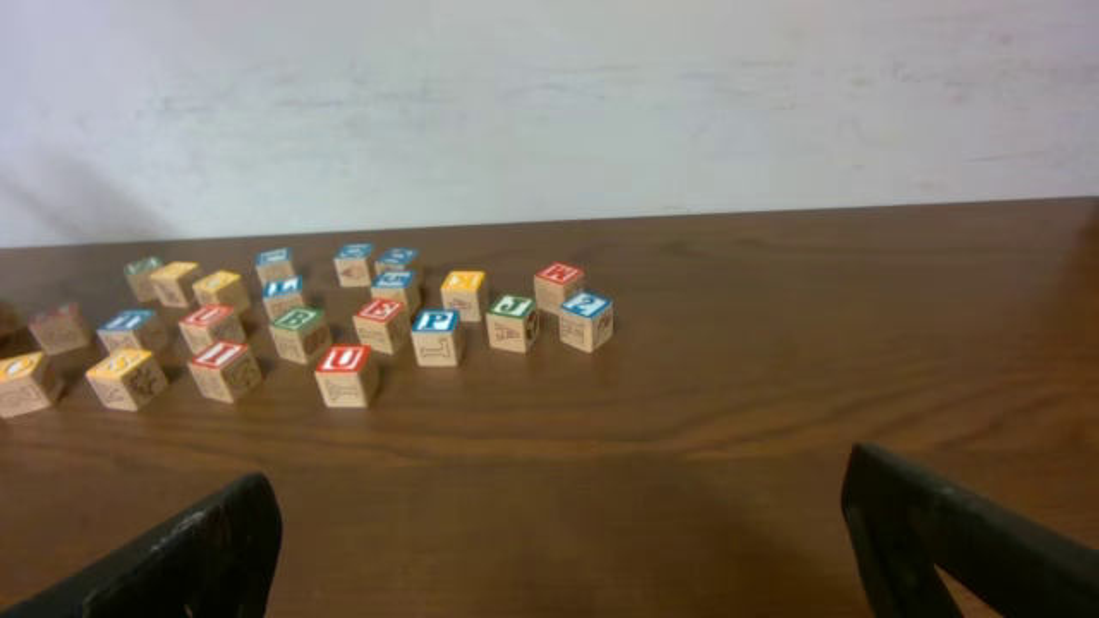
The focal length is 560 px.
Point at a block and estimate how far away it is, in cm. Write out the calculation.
Position in the image: (127, 378)
Opposite edges: (111, 353), (143, 404)
Size in the image = √((143 − 111)² + (404 − 353)²) = 60 px
True size ≈ 4.3 cm
Distance from the camera = focal length × true size / size in the image = 560 × 4.3 / 60 = 40.1 cm
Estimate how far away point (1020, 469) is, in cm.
29.6
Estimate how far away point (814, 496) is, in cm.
29.0
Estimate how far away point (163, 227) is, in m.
0.644
